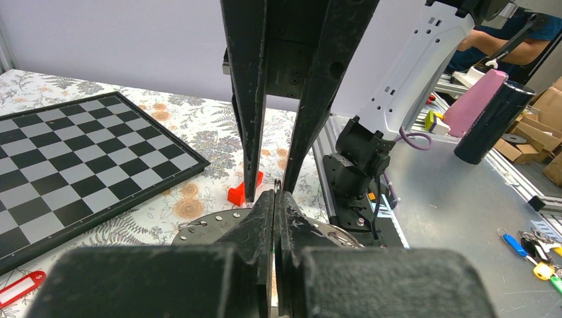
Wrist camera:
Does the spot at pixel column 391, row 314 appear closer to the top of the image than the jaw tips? No.
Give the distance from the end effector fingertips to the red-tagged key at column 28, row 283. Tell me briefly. The distance from the fingertips to the red-tagged key at column 28, row 283 is 35.6 cm.
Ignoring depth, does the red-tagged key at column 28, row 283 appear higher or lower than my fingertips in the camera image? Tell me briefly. In the camera image, the red-tagged key at column 28, row 283 appears lower than the fingertips.
